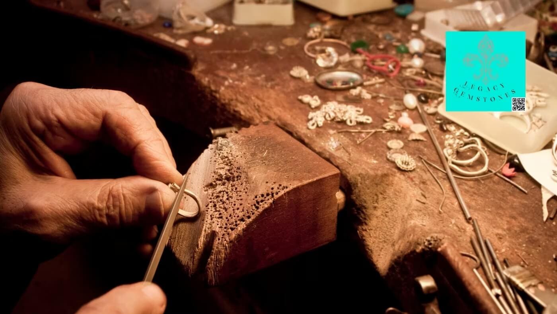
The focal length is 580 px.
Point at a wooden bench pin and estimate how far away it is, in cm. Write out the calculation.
Pixel: (256, 204)
Edge pixels: (174, 254), (327, 162)
Apparent size = sqrt((327 - 174)^2 + (254 - 162)^2) = 179 px
Physical size: about 10.0 cm
Distance = focal length * physical size / apparent size = 580 * 10.0 / 179 = 32.4 cm
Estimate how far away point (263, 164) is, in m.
0.335
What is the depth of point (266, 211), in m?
0.314
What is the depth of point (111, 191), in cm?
32.1
